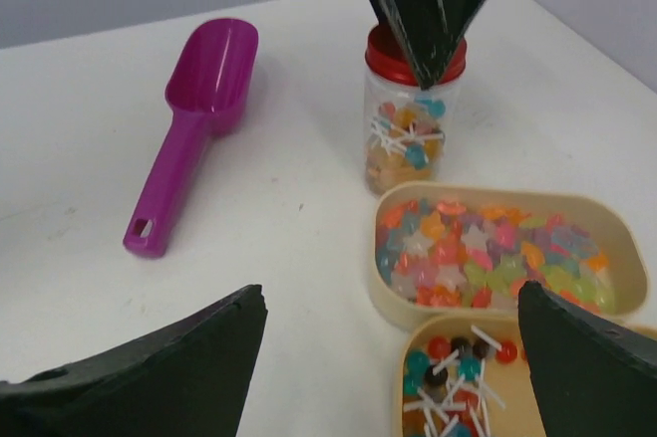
From where the picture was taken, the magenta scoop is about 365 mm away.
The straight-line distance between the gripper tips and the red lid is 165 mm.
